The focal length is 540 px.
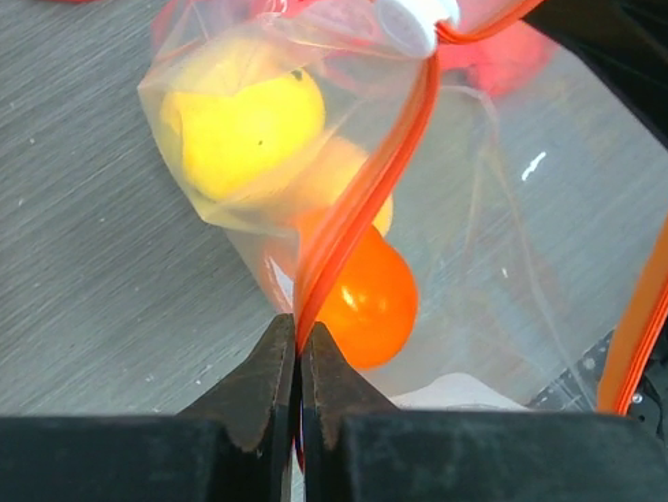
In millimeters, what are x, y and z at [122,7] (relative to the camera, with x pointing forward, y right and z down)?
(373, -150, -172)

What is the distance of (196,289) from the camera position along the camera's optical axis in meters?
0.374

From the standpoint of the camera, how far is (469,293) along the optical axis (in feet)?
1.400

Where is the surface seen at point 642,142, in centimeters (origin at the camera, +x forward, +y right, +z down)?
(47.6, 26.6, -9.3)

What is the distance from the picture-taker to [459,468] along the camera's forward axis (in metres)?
0.033

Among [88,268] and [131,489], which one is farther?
[88,268]

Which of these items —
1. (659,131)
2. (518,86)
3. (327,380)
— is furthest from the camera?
(518,86)

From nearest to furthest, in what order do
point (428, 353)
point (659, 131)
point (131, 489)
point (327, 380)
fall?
point (131, 489) < point (327, 380) < point (659, 131) < point (428, 353)

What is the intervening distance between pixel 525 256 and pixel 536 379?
0.327ft

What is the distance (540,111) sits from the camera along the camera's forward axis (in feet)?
1.483

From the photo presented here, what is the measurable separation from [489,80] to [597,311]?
8.26 inches

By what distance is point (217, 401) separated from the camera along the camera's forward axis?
0.085 meters

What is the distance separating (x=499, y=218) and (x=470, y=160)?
51mm

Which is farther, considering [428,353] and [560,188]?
[560,188]

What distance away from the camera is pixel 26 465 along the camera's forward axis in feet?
0.102

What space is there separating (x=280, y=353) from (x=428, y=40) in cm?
7.3

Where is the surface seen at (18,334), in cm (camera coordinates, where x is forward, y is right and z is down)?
(34.3, -21.1, 5.6)

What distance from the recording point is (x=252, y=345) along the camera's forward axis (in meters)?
0.381

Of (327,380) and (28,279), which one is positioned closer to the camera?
(327,380)

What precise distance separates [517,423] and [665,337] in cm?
50.8

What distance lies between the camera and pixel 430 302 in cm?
41.8

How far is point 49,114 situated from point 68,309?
5.29 inches

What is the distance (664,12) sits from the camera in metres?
0.134
